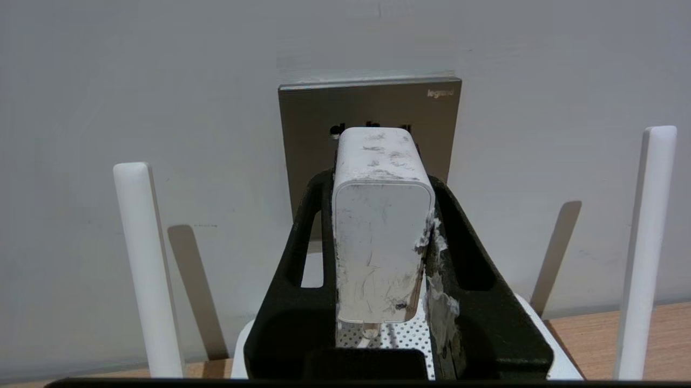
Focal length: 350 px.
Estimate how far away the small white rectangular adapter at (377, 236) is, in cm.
8.8
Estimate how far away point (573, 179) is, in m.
0.203
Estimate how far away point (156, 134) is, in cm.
16.7
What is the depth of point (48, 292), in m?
0.215
